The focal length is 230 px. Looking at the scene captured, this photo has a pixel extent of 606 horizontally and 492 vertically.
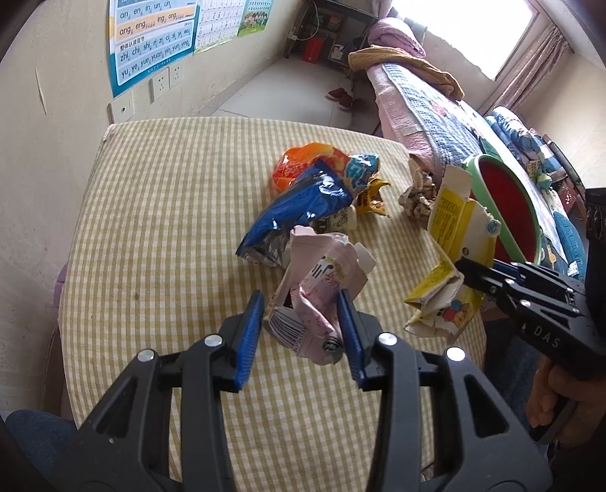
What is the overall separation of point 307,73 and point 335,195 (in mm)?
1945

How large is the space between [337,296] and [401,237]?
0.227 metres

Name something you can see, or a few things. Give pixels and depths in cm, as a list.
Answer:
- pink wrapper (322, 287): 10.6 cm

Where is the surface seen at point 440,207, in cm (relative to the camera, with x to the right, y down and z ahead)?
(10.7, -2.3, 15.5)

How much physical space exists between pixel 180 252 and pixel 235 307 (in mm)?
76

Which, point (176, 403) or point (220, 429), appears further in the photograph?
point (176, 403)

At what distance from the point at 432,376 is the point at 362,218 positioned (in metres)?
0.248

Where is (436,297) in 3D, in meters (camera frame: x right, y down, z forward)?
(0.086, 0.038, 0.127)

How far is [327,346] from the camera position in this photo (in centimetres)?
9.6

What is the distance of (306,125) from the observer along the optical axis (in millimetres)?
367

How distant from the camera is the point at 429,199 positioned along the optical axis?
0.315 m

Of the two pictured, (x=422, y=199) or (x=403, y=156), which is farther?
(x=403, y=156)

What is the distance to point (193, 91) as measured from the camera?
74.3 centimetres

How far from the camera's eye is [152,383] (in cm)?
5.0

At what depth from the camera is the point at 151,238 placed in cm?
20.0

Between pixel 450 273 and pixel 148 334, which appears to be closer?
pixel 450 273

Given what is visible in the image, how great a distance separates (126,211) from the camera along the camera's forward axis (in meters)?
0.201

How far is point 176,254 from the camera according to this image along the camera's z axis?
0.660 feet
